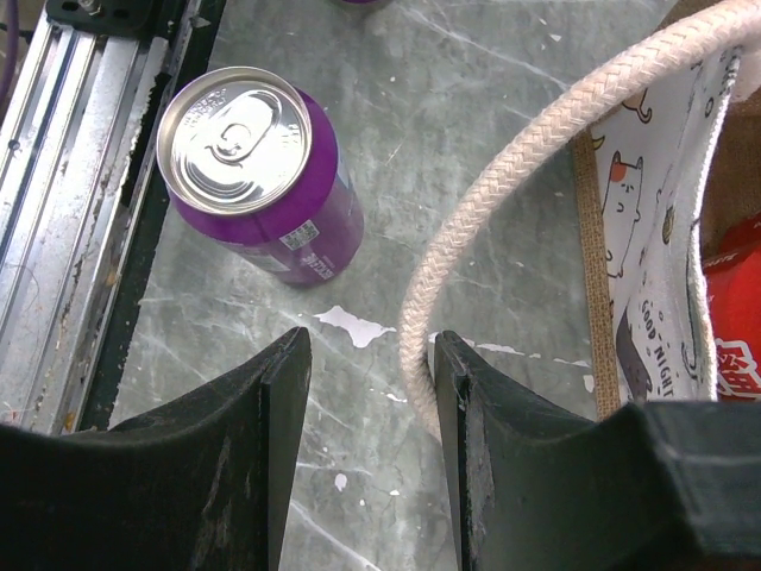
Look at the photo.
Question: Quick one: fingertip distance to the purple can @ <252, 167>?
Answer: My estimate: 7.0 centimetres.

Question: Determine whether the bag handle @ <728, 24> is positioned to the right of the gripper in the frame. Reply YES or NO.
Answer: YES

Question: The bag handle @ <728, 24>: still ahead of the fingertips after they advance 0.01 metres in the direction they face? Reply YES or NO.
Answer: YES

